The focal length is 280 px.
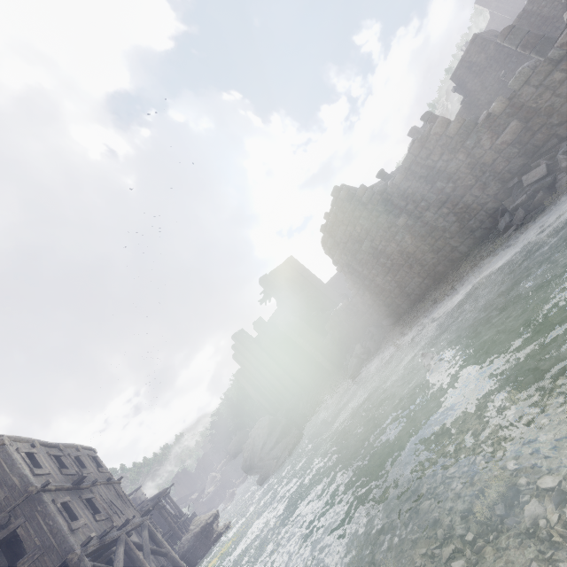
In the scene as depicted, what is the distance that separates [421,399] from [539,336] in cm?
380

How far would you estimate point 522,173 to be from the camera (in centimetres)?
985

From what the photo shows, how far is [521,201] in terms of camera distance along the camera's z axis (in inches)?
370

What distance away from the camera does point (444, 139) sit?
10.9 metres

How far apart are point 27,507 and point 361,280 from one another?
18204mm

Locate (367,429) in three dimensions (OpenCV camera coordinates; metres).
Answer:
(3.12, 5.43, 10.57)

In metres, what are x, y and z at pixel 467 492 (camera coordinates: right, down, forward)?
(2.73, 3.10, 4.21)

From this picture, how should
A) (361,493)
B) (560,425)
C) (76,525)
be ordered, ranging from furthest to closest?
(76,525)
(361,493)
(560,425)

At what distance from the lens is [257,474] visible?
27.6 metres

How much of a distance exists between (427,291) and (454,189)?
214 inches

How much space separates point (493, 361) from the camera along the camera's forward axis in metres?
6.32

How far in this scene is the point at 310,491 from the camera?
10.9 metres

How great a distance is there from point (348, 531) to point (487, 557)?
397 cm

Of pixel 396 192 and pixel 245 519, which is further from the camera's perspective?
pixel 245 519

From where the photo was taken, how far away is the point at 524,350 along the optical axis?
5.61m

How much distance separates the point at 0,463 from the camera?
11.1 meters

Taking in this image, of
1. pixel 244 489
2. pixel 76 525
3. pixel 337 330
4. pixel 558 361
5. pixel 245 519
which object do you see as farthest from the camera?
pixel 244 489

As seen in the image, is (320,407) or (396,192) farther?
(320,407)

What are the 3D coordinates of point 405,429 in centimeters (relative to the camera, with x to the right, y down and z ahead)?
(333, 398, 774)

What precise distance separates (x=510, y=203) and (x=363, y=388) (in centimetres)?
1060

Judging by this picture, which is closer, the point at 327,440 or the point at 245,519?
the point at 327,440

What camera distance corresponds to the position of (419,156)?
11.8 m

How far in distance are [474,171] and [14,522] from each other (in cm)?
2125
